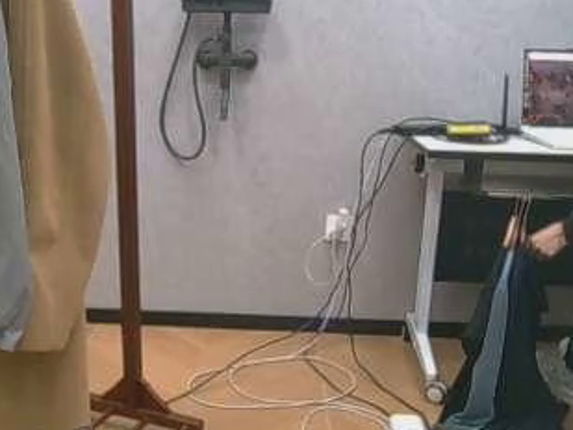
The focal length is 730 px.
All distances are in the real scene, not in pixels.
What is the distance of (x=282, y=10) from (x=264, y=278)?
2.909 ft

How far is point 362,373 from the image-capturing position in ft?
7.442

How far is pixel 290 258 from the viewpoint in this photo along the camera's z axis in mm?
2522

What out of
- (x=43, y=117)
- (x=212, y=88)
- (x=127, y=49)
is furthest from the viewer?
(x=212, y=88)

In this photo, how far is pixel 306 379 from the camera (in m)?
2.217

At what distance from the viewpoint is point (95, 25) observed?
232.3 centimetres

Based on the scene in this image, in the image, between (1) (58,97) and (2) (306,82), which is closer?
(1) (58,97)

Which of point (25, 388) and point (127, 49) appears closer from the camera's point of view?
point (25, 388)

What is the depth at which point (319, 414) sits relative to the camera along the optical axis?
199.6 cm

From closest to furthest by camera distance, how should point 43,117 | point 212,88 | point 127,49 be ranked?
point 43,117
point 127,49
point 212,88

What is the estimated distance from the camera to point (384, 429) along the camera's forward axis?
1933 millimetres

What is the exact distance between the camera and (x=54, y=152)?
99.8 centimetres

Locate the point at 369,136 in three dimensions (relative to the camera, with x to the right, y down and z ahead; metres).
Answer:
(0.267, -0.252, 2.429)

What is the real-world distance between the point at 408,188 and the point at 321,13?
2.055ft

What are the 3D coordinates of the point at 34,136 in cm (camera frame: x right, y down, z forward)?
(-34.0, -10.6, 96.9)

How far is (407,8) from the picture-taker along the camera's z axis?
7.705 feet

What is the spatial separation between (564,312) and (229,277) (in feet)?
3.768

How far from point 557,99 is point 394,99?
0.485 metres

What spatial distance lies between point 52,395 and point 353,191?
1547 mm

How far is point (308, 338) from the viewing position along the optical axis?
253.2 cm

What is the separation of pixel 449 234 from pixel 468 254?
0.089m

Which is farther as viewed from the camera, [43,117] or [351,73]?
[351,73]

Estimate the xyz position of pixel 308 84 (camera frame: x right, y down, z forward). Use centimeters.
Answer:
(6.8, -41.5, 239.4)
